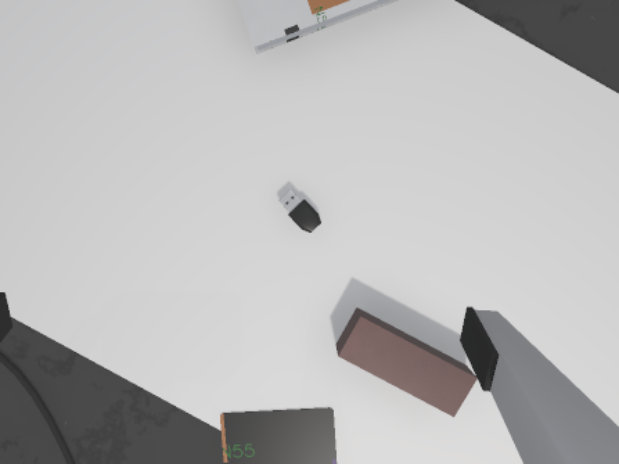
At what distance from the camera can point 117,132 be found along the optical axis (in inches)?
15.35

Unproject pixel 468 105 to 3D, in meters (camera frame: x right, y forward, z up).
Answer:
(0.110, 0.392, 0.087)

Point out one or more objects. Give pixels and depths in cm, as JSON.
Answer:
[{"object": "block", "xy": [405, 362], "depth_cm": 38.2}, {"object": "plug", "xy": [301, 211], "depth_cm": 38.9}, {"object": "card", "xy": [279, 443], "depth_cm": 41.5}]

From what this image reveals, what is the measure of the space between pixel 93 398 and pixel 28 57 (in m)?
0.255

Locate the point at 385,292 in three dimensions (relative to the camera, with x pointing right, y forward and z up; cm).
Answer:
(5.5, 40.5, -4.4)

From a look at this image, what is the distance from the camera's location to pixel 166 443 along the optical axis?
0.417m

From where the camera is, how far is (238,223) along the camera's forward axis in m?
0.398

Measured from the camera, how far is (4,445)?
1.363ft

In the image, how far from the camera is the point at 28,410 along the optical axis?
413mm

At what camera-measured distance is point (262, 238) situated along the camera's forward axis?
0.399m

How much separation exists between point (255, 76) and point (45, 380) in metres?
0.278

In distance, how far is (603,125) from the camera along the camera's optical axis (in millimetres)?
395

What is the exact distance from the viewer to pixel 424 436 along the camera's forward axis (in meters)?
0.416

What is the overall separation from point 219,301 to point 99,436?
0.145 m
